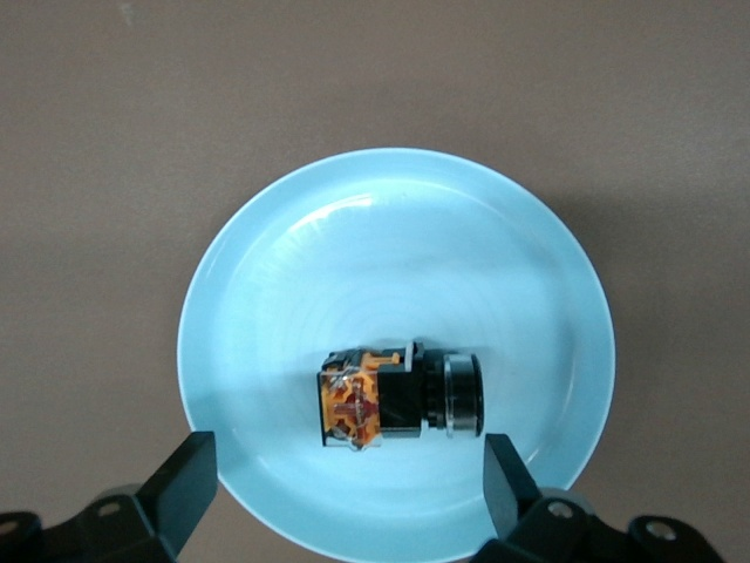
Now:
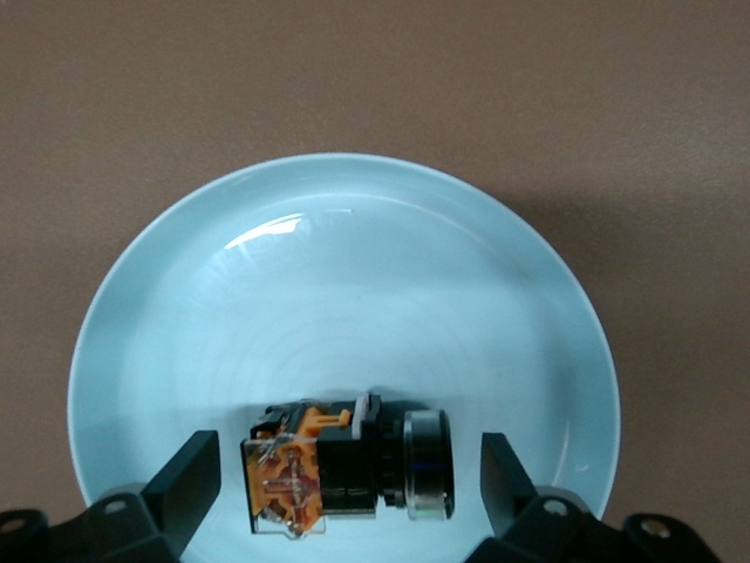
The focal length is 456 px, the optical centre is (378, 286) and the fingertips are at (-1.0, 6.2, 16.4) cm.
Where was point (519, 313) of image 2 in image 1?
[540, 286]
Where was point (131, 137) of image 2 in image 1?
[225, 132]
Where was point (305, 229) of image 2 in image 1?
[365, 208]
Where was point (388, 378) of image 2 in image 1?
[429, 331]
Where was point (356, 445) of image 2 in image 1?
[408, 376]
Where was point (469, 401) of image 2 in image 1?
[494, 351]
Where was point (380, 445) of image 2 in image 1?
[426, 377]
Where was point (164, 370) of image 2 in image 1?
[248, 321]
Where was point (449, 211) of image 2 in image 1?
[483, 196]
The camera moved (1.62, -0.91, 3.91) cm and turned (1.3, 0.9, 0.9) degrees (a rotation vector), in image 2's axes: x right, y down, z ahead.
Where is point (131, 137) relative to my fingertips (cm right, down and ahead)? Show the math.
Match in image 1: (225, 132)
Lens distortion: small
With the camera's turn undone = (225, 132) rotated by (-1.3, -0.9, -0.9) degrees = (216, 145)
Shift in x = 216 − 131 = 85 px
Pixels from centre = 216 − 378 = -162 px
Depth = (focal length × move right − pixels from centre × move ahead) ÷ shift = (456 × 1.62 − (-162) × 3.91) ÷ 85 = (738.72 − (-633.42)) ÷ 85 = 1372.14 ÷ 85 = 16.1 cm
Right of the camera = (x − centre x) × depth ÷ focal length = (131 − 378) × 16.1 ÷ 456 = -8.7 cm
Down from the camera = (y − centre y) × depth ÷ focal length = (137 − 286) × 16.1 ÷ 456 = -5.3 cm
Offset = (right, down, depth) − fingertips = (-8.7, -5.3, 16.1) − (-1.0, 6.2, 16.4) = (-7.7, -11.5, -0.3) cm
Between the fingers? no
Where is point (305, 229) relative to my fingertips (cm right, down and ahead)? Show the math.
Match in image 1: (365, 208)
Lens distortion: small
With the camera's turn undone = (365, 208) rotated by (-1.3, -0.9, -0.9) degrees = (357, 219)
Shift in x = 357 − 305 = 52 px
Pixels from centre = 357 − 378 = -21 px
Depth = (focal length × move right − pixels from centre × move ahead) ÷ shift = (456 × 1.62 − (-21) × 3.91) ÷ 52 = (738.72 − (-82.11)) ÷ 52 = 820.83 ÷ 52 = 15.8 cm
Right of the camera = (x − centre x) × depth ÷ focal length = (305 − 378) × 15.8 ÷ 456 = -2.5 cm
Down from the camera = (y − centre y) × depth ÷ focal length = (229 − 286) × 15.8 ÷ 456 = -2.0 cm
Offset = (right, down, depth) − fingertips = (-2.5, -2.0, 15.8) − (-1.0, 6.2, 16.4) = (-1.5, -8.2, -0.6) cm
Between the fingers? no
